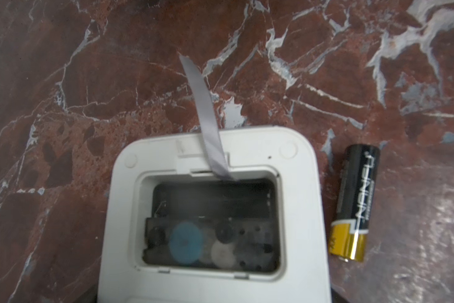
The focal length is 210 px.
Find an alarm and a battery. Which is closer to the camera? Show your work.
Alarm: pixel (214, 300), depth ~ 7.0 cm
Battery: pixel (357, 199), depth ~ 9.0 cm
Compare the depths: 7.0 < 9.0
Closer: alarm
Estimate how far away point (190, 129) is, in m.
0.13
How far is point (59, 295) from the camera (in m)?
0.13
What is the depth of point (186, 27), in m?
0.15
